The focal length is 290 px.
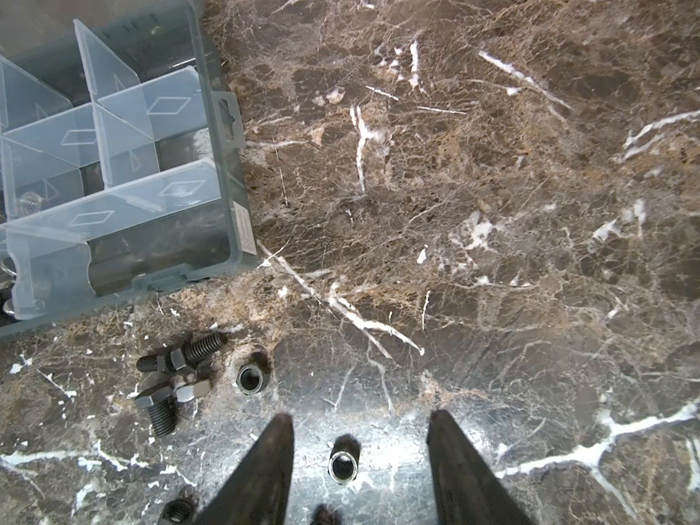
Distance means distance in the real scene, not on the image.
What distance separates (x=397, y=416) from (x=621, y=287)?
0.186 m

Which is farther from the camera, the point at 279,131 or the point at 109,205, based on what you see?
the point at 279,131

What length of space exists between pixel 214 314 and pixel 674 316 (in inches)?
13.56

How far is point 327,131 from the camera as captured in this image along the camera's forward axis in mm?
249

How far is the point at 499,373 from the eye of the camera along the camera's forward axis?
8.35 inches

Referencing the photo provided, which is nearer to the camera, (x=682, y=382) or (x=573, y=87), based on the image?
(x=682, y=382)

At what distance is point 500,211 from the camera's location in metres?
0.224

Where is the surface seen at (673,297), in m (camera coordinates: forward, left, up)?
(0.202, -0.232, -0.024)

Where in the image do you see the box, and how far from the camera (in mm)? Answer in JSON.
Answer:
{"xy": [238, 218], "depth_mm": 208}

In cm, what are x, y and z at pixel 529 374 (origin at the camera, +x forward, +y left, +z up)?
(20.9, -13.1, -7.6)

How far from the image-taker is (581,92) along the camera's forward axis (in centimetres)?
22.6

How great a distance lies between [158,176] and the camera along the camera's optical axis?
196mm

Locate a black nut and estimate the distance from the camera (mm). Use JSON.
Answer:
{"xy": [344, 465], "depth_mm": 211}

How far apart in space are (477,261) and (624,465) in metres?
0.162

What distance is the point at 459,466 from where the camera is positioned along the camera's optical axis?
2.74 inches

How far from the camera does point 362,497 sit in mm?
215

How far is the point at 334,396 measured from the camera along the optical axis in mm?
225

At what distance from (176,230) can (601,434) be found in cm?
35.4
